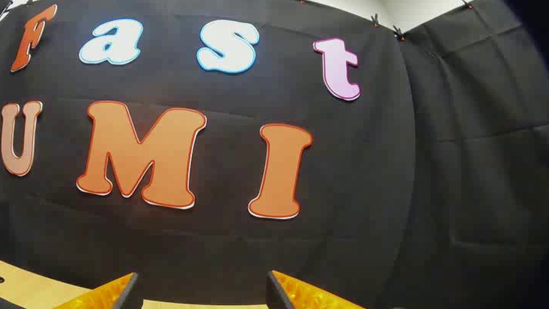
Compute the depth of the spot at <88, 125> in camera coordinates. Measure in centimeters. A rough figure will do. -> 52
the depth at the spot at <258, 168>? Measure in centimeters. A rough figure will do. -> 70
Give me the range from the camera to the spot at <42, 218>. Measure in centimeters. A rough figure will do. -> 45
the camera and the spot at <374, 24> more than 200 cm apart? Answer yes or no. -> no
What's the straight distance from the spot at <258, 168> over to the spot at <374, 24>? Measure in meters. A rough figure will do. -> 0.99
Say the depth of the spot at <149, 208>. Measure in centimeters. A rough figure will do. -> 57
